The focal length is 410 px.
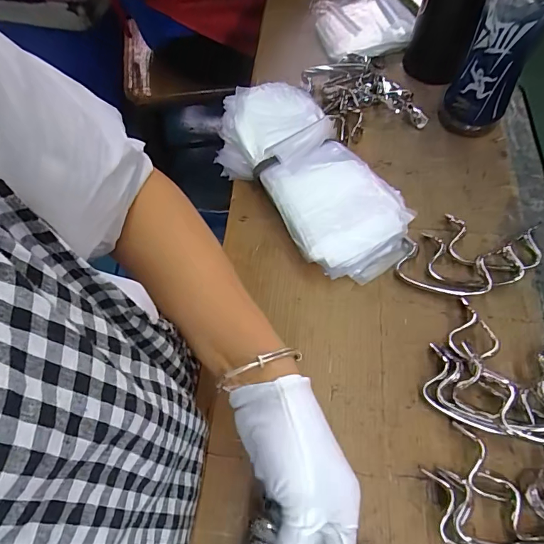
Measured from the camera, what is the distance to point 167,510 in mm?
246

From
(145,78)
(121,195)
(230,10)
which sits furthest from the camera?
(145,78)

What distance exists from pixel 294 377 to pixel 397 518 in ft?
0.51

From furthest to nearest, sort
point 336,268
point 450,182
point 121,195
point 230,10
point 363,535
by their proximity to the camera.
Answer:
1. point 230,10
2. point 450,182
3. point 336,268
4. point 363,535
5. point 121,195

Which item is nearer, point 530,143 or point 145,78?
point 530,143

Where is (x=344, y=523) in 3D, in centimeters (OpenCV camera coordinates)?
(4.5, 15.7, 25.8)

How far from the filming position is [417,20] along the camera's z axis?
542 mm

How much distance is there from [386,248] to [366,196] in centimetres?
5.6

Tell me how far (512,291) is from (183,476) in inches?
13.64

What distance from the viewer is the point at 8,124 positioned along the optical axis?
0.605 feet

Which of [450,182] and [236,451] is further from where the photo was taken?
[450,182]

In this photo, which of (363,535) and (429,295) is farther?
(429,295)

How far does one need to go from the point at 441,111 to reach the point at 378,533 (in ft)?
1.51

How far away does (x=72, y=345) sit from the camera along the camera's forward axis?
0.559ft

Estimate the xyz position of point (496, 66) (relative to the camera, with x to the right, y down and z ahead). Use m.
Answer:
(0.230, -0.211, 0.433)

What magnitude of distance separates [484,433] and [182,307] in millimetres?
270

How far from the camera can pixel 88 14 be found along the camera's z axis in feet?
3.79

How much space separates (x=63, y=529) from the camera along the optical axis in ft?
0.54

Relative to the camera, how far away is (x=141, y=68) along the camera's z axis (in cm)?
91.4

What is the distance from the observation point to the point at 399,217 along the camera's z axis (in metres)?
0.41

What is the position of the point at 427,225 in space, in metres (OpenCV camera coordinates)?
(0.166, -0.049, 0.448)

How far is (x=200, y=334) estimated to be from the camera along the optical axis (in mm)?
299

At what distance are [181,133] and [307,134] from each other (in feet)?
3.89
